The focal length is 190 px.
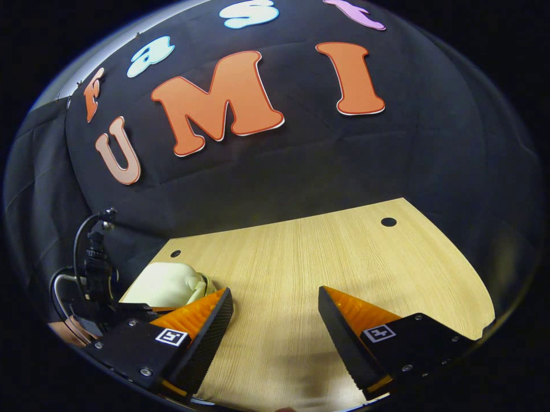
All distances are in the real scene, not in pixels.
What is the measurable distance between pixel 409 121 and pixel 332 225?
0.51m

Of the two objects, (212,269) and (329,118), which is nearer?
(329,118)

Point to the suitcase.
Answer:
[165, 285]

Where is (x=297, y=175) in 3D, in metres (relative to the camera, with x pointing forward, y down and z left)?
(0.587, -0.111, -0.074)

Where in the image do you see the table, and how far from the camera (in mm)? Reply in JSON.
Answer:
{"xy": [332, 269], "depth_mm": 438}

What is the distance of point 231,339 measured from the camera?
30.1 centimetres

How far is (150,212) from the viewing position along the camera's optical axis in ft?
2.27

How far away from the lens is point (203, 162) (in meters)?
0.56

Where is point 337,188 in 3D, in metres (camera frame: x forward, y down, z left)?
(0.610, -0.070, -0.218)

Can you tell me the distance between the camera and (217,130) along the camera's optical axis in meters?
0.49

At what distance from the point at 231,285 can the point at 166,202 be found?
1.515 ft

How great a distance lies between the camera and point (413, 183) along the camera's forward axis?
0.56 meters

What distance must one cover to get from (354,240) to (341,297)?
42.7cm

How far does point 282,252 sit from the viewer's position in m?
0.56

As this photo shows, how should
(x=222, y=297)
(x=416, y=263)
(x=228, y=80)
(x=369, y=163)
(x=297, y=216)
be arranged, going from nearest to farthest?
1. (x=222, y=297)
2. (x=416, y=263)
3. (x=228, y=80)
4. (x=369, y=163)
5. (x=297, y=216)

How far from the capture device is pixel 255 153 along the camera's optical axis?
0.54 metres

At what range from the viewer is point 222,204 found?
66.7cm

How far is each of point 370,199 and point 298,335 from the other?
0.57 meters

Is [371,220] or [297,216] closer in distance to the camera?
[371,220]
